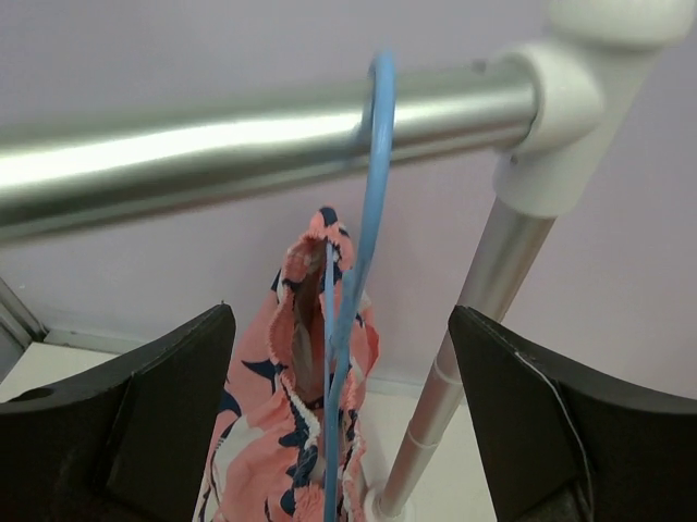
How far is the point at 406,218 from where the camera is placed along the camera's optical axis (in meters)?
0.380

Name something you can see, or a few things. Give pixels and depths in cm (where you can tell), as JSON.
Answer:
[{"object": "light-blue wire hanger", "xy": [365, 218]}, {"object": "silver rail", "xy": [218, 141], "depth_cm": 7.1}, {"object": "shorts", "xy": [261, 435], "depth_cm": 27.5}]

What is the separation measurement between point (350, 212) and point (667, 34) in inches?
12.07

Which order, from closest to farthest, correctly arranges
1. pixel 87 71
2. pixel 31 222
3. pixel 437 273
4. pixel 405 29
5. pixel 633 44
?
pixel 31 222, pixel 633 44, pixel 405 29, pixel 87 71, pixel 437 273

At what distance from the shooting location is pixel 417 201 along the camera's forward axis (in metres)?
0.366

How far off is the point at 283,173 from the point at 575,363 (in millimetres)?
77

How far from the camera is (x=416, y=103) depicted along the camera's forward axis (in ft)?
0.272

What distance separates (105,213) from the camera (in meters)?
0.068

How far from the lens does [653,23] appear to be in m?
0.083

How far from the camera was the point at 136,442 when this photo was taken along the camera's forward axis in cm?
7.8

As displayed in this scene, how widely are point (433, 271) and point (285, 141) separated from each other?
1.198 feet

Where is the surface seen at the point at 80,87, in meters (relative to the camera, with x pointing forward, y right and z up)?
(0.328, -0.211, 0.139)

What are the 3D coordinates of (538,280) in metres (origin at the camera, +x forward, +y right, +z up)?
(0.418, 0.186, -0.015)

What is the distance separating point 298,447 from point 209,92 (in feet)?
0.850

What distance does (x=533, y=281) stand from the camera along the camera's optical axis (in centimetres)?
41.9

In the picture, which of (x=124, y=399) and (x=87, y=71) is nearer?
(x=124, y=399)

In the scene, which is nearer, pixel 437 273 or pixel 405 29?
pixel 405 29

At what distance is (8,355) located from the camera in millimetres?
586
